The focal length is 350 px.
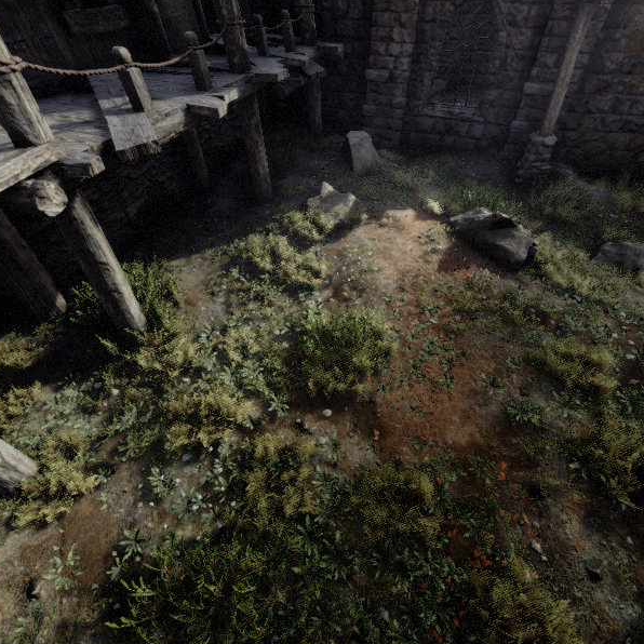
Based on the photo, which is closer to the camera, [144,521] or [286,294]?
[144,521]

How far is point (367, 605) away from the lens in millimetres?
3353

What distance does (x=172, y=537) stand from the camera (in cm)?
375

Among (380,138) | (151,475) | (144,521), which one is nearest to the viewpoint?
(144,521)

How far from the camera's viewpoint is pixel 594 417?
14.6 ft

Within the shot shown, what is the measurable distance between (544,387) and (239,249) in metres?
5.57

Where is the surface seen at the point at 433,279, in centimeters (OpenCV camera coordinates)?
(201, -77, 630)

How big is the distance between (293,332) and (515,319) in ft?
11.6

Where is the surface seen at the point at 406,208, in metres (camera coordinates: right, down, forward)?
(1.91, -2.57, 7.89)

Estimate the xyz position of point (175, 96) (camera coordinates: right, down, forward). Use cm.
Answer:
(-235, -360, 552)

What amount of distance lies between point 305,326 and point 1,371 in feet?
14.9

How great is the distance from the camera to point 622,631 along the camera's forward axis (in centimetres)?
314

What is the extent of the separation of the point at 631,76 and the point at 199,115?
38.6 feet

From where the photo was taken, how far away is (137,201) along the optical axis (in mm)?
7457

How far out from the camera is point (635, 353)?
16.5ft

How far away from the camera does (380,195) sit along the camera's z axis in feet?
27.5

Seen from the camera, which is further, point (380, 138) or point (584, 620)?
point (380, 138)

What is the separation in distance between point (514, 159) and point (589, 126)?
7.10ft

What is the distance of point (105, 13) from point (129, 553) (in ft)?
27.8

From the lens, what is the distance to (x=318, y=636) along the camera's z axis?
3.21 meters

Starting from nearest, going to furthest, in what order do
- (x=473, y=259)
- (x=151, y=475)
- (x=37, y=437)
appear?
1. (x=151, y=475)
2. (x=37, y=437)
3. (x=473, y=259)

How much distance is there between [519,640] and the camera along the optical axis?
3093mm

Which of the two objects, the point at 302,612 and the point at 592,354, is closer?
the point at 302,612
